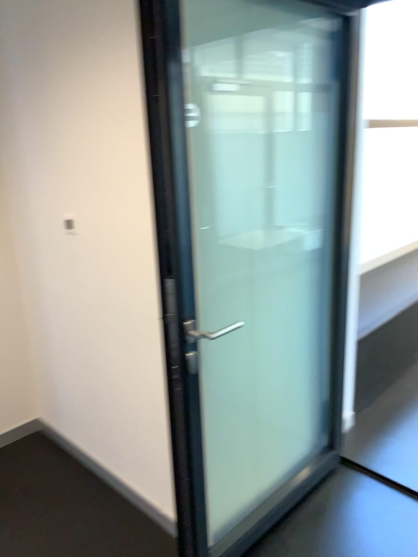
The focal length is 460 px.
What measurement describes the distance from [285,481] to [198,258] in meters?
1.13

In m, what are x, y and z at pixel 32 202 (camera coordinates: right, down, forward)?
(-0.83, -0.33, 2.20)

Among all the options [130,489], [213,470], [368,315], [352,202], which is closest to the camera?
[213,470]

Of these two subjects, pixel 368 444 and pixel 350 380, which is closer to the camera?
pixel 368 444

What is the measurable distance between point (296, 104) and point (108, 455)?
69.7 inches

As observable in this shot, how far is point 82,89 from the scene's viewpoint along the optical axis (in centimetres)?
169

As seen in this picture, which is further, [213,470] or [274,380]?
[274,380]

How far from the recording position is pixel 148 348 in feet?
5.88

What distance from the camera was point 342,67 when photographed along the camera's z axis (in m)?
1.89

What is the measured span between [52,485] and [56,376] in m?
0.53

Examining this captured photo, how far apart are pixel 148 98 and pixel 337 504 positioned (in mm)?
1836

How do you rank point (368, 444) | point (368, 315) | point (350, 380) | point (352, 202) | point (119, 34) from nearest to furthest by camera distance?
point (119, 34) → point (352, 202) → point (368, 444) → point (350, 380) → point (368, 315)

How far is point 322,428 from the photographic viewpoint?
2.29 meters

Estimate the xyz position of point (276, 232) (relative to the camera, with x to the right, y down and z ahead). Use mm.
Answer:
(265, -153, 1797)

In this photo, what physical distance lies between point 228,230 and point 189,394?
0.56 m

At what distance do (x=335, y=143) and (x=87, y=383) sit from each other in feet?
5.14

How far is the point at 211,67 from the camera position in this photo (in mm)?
1406

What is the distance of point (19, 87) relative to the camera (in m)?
2.02

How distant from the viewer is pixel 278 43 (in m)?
1.61

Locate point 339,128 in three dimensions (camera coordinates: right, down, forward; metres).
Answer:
(0.54, -0.59, 1.89)

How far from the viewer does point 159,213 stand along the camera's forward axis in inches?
49.9

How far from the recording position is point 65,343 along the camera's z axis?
7.55 ft
